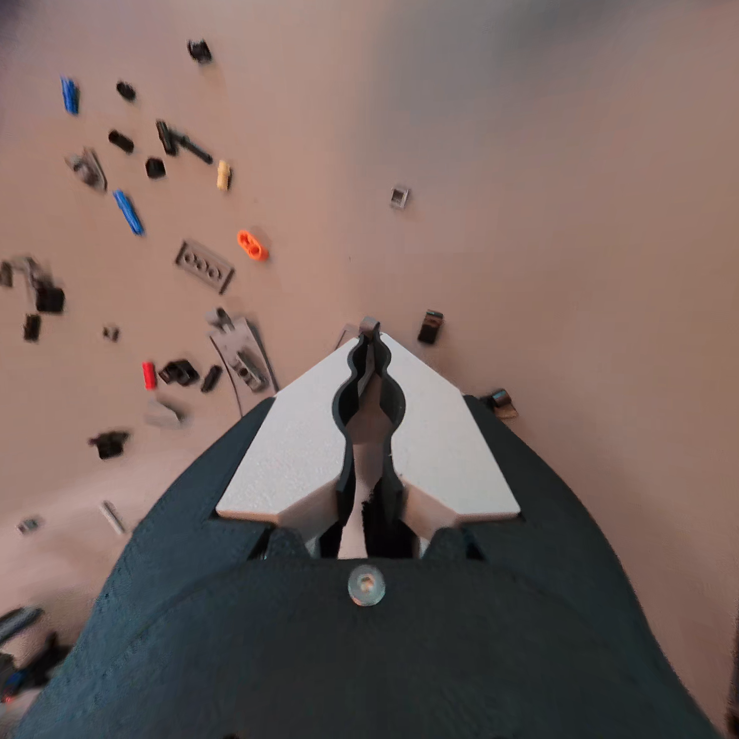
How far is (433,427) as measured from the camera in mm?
84

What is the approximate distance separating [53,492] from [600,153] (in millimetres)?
347

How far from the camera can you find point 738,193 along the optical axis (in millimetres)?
126

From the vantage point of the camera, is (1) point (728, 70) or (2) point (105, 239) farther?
(2) point (105, 239)

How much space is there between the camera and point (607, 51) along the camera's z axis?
12.9cm

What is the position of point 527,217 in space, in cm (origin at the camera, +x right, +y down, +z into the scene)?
(7.1, -6.8, 13.9)

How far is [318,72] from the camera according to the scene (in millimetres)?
148

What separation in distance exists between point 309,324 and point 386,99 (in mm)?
111

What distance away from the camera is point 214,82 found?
0.156 m

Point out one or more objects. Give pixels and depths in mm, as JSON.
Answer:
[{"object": "table", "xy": [520, 200], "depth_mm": 139}, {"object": "orange link", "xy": [252, 245], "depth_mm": 153}, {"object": "grey plate", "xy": [204, 266], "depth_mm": 162}]

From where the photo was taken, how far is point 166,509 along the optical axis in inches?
2.52

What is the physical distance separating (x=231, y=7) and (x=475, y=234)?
16.4cm

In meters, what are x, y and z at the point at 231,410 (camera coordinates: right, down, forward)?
(-0.076, 0.023, 0.171)

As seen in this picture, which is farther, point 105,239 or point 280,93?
point 105,239

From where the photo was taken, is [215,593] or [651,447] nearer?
[215,593]

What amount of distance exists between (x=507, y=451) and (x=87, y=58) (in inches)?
10.91

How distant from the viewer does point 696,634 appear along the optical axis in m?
0.143

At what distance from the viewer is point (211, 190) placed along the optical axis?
162mm
